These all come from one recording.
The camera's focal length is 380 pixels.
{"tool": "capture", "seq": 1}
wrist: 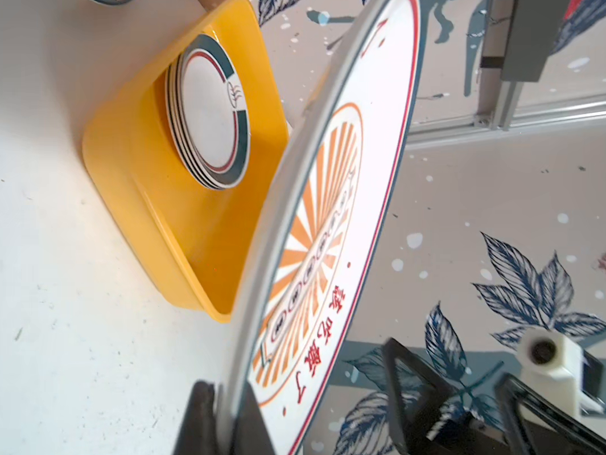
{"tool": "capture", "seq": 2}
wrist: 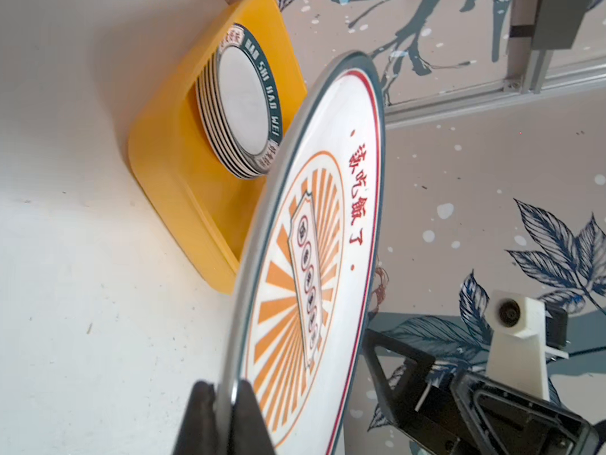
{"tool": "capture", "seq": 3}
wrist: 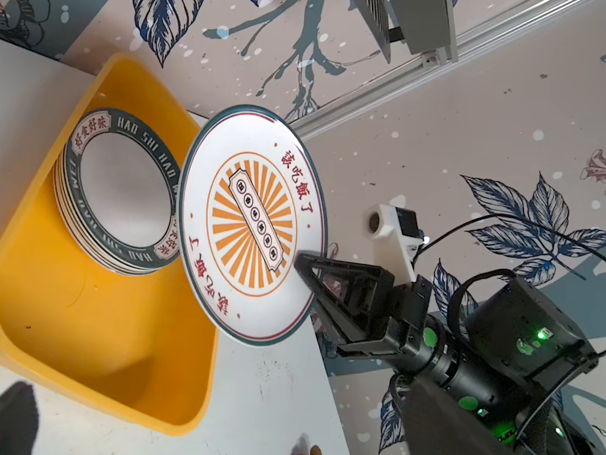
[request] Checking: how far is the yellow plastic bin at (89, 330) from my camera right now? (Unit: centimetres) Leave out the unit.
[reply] 35.7
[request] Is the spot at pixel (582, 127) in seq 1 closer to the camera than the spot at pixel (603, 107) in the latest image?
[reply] No.
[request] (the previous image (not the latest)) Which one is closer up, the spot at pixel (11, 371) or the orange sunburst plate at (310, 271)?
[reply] orange sunburst plate at (310, 271)
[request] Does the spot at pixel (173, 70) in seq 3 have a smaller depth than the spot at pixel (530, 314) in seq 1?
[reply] Yes.
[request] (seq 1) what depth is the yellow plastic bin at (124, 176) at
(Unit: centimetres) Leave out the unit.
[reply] 27.1
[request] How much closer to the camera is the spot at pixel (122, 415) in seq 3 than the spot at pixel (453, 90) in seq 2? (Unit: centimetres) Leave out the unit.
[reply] 61.5
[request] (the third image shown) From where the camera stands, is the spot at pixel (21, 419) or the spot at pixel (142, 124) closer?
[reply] spot at pixel (21, 419)
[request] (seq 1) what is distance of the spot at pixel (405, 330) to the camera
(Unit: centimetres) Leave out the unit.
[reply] 87.4
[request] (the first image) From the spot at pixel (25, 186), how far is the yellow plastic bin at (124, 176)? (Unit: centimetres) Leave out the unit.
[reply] 7.2
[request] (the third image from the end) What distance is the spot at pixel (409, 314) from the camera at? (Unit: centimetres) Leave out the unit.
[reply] 87.7
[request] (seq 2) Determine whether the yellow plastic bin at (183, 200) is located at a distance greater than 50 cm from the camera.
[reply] No.
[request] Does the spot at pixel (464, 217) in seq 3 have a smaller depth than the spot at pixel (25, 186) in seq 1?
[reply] No.
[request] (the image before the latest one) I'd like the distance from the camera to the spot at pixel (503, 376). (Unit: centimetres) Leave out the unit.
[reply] 35.9
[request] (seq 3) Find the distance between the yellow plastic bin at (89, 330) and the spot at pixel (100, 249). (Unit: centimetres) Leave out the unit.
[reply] 8.0
